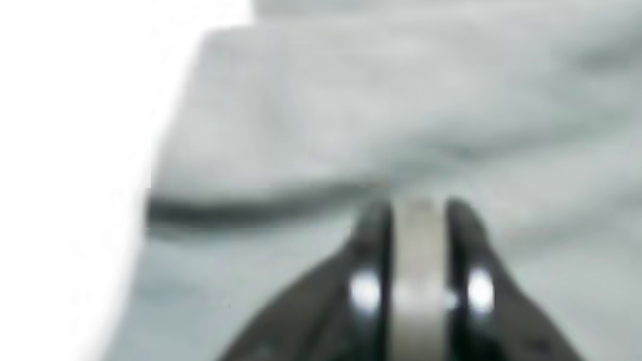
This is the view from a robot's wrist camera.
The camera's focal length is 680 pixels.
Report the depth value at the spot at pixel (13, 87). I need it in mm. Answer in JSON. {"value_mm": 167}
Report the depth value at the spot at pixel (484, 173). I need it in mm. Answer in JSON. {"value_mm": 148}
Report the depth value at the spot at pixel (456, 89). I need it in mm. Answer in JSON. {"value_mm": 151}
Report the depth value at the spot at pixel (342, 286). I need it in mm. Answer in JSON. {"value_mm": 98}
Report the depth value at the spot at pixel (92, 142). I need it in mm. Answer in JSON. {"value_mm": 162}
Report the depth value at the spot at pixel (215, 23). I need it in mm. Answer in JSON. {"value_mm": 162}
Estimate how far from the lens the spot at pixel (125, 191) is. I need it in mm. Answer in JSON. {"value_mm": 159}
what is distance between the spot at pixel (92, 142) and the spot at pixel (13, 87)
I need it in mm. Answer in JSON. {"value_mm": 23}
